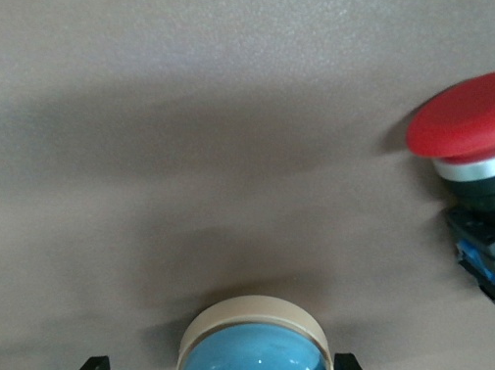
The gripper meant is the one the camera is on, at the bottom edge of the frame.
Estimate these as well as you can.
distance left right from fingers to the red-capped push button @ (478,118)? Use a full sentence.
Measured sideways from the fingers, the position of the red-capped push button @ (478,118) is 2.8 inches right.

